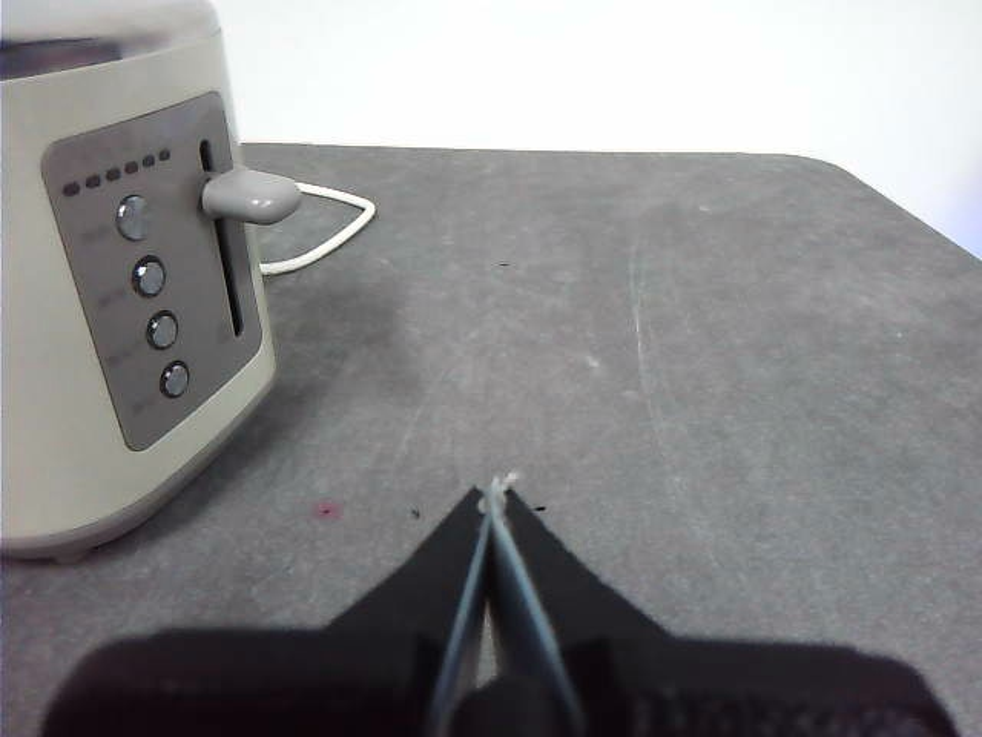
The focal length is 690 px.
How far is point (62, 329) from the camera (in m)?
0.207
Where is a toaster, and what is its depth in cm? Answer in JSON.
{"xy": [138, 341], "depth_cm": 23.4}
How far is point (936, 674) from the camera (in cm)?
23.7
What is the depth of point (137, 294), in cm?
22.9
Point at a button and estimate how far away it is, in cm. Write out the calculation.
Pixel: (134, 211)
Endpoints: (133, 195), (133, 240)
Apparent span = 240 - 195 = 45 px
Real span: about 1.4 cm
Distance = focal length * real span / apparent span = 690 * 1.4 / 45 = 21.5 cm
